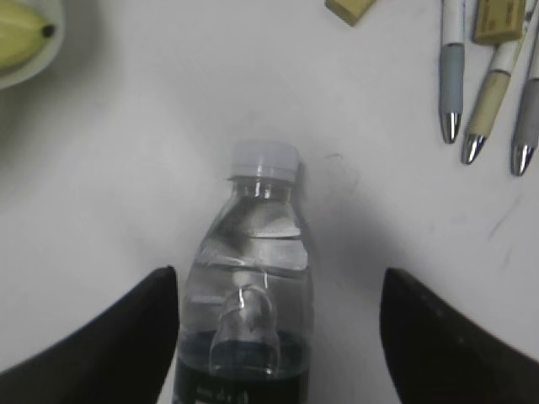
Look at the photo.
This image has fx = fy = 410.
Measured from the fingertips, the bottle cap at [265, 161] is 9.7 centimetres away.
